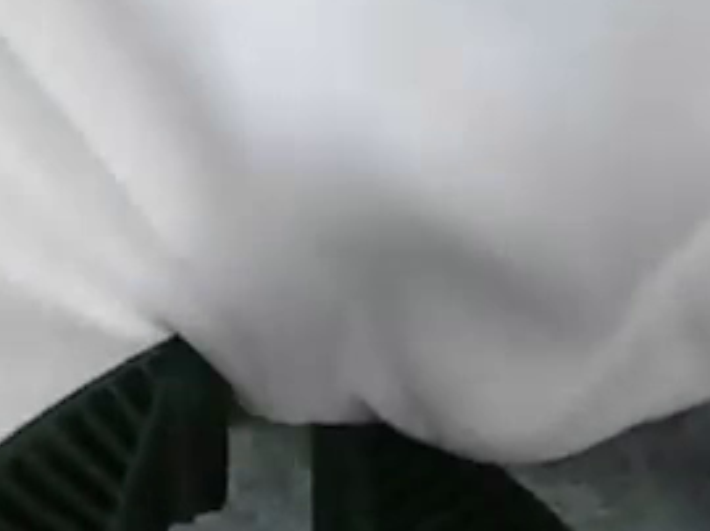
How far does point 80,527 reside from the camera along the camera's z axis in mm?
98

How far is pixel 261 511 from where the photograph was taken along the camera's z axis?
0.409ft

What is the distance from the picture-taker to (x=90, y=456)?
4.13 inches

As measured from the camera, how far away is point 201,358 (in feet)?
0.403

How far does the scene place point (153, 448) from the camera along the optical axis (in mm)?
109
